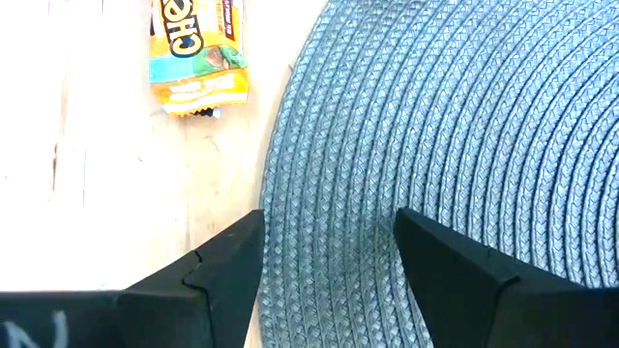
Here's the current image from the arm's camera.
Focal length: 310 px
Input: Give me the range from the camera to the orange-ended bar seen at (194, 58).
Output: Roughly 4.3 inches.
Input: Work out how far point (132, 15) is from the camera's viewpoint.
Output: It's 5.0 inches away.
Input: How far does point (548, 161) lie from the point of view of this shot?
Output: 4.4 inches.
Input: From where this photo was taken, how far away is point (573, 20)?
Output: Point (573, 20) sits about 4.6 inches away.
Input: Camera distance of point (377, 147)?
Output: Roughly 4.6 inches from the viewpoint.
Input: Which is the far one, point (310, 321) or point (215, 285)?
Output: Point (310, 321) is deeper.
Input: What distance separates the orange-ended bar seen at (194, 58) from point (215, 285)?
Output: Close to 3.2 inches.
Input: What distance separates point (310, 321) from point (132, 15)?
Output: Around 5.5 inches.
